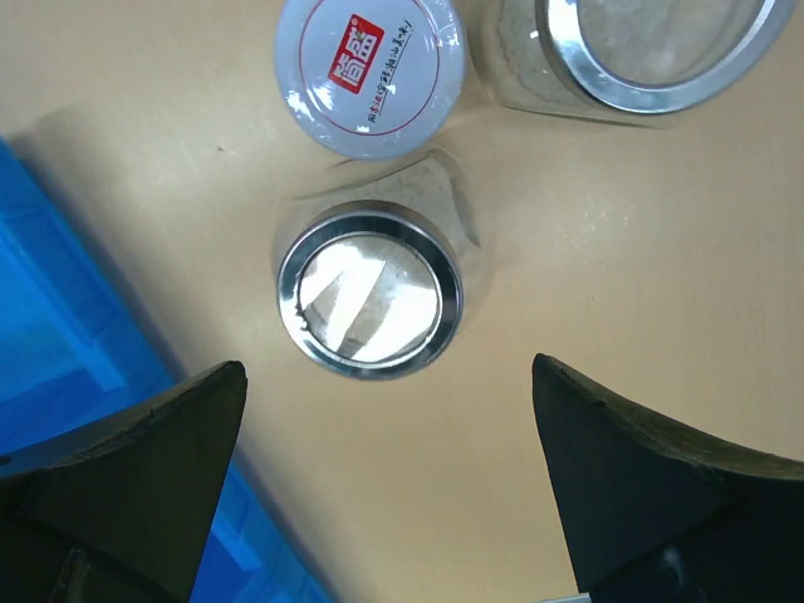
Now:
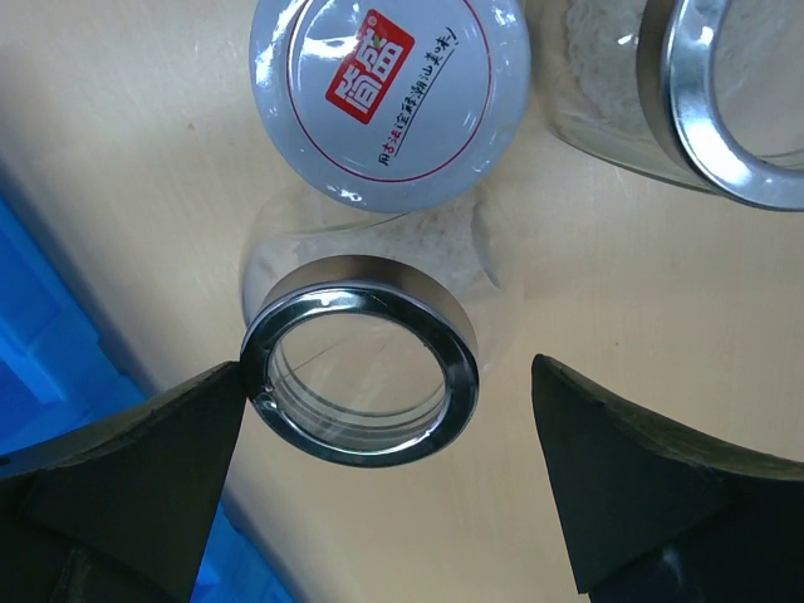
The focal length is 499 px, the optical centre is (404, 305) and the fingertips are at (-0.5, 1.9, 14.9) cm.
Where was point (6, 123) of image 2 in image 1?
[74, 162]
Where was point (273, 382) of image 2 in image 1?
[303, 307]
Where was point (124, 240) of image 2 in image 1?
[167, 252]
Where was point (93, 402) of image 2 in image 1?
[147, 389]
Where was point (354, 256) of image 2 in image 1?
[357, 201]
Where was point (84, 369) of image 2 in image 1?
[140, 362]
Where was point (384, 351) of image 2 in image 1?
[387, 272]
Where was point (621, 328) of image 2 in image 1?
[593, 284]
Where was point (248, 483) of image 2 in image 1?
[281, 477]
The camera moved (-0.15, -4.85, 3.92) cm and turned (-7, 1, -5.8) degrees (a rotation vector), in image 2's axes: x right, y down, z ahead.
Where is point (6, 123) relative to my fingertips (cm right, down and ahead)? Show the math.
In image 1: (74, 162)
Lens distortion: small
With the camera's turn undone = (74, 162) rotated by (7, -1, 5.8) degrees = (65, 55)
Disparity in y = 55 - 123 = -68 px
Pixels from centre = 55 - 305 = -250 px
Depth = (focal length · move down - pixels from centre · move ahead) / disparity = (499 · (-4.85) - (-250) · 3.92) / (-68) = (-2420.15 - (-980)) / (-68) = -1440.15 / (-68) = 21.2 cm
Right of the camera ≈ -17.2 cm
Down from the camera ≈ -7.8 cm
Offset = (right, down, depth) - fingertips = (-17.2, -7.8, 21.2) - (-0.5, 1.9, 14.9) = (-16.7, -9.7, 6.3) cm
Would the fingertips close on that exact spot? no
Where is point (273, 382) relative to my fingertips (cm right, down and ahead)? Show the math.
In image 1: (303, 307)
Lens distortion: small
With the camera's turn undone = (303, 307) rotated by (7, -1, 5.8) degrees = (296, 235)
Disparity in y = 235 - 382 = -147 px
Pixels from centre = 235 - 305 = -70 px
Depth = (focal length · move down - pixels from centre · move ahead) / disparity = (499 · (-4.85) - (-70) · 3.92) / (-147) = (-2420.15 - (-274.4)) / (-147) = -2145.75 / (-147) = 14.6 cm
Right of the camera = (x - centre x) · depth / focal length = (273 - 404) · 14.6 / 499 = -3.8 cm
Down from the camera = (y - centre y) · depth / focal length = (382 - 305) · 14.6 / 499 = 2.3 cm
Offset = (right, down, depth) - fingertips = (-3.8, 2.3, 14.6) - (-0.5, 1.9, 14.9) = (-3.3, 0.4, -0.3) cm
Would the fingertips close on that exact spot? maybe
